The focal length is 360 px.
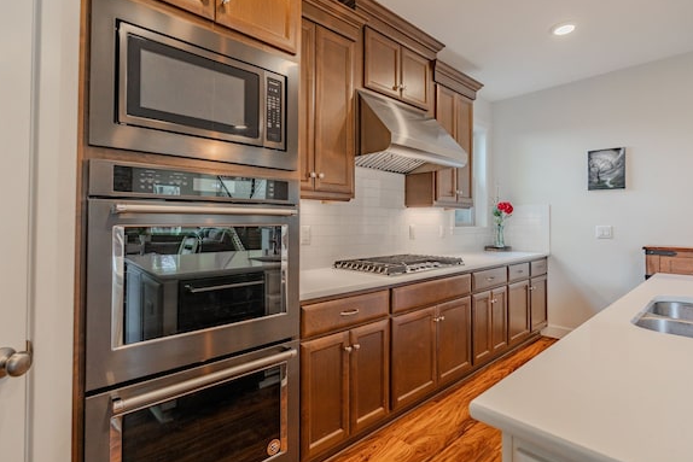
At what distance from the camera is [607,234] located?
3.43m

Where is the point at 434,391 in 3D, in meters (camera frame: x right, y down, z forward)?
(0.58, 1.07, 2.41)

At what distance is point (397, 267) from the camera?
2.20 metres

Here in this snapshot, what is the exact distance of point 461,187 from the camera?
331 centimetres

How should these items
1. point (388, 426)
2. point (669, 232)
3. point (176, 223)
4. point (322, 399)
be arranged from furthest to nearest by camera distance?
1. point (669, 232)
2. point (388, 426)
3. point (322, 399)
4. point (176, 223)

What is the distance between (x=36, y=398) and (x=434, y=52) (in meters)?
3.08

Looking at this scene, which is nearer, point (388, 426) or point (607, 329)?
point (607, 329)

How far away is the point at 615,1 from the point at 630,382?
2621 millimetres

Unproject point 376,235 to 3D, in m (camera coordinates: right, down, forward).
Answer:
(0.23, 0.04, 2.86)

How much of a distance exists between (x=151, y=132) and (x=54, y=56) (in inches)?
12.2

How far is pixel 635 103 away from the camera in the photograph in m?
3.28

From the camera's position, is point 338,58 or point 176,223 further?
point 338,58

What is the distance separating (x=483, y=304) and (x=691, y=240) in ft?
5.97

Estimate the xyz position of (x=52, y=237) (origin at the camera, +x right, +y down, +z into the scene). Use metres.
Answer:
(-0.84, 0.02, 1.01)

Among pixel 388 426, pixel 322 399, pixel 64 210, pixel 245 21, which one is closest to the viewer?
pixel 64 210

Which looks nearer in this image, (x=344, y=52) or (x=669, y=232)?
(x=344, y=52)

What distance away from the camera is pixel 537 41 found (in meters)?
2.82

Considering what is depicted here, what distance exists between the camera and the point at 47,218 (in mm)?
1007

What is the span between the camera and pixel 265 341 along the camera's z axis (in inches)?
59.0

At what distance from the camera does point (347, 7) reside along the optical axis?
2.14 metres

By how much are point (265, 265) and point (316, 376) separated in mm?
619

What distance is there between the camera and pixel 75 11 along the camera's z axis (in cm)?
107

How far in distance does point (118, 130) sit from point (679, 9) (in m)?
3.39
